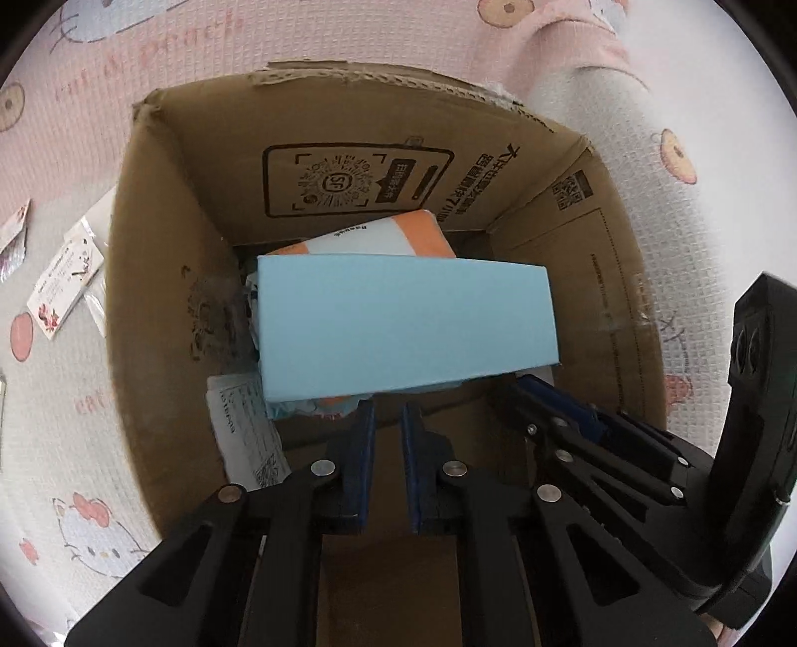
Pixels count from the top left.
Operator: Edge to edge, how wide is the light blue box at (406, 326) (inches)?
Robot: about 2.2 inches
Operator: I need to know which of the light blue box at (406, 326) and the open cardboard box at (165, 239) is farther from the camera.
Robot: the light blue box
